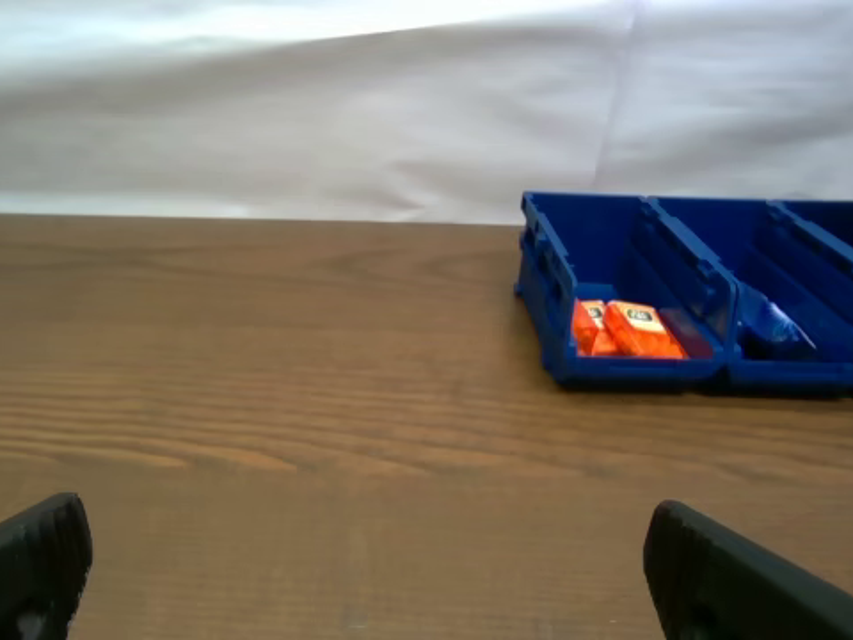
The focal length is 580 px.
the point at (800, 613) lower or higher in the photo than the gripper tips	Lower.
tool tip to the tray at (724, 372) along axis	248 millimeters.
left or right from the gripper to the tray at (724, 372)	Right.
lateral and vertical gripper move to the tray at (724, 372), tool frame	Right by 214 millimeters / down by 113 millimeters.
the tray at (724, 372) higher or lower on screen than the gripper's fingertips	Higher.
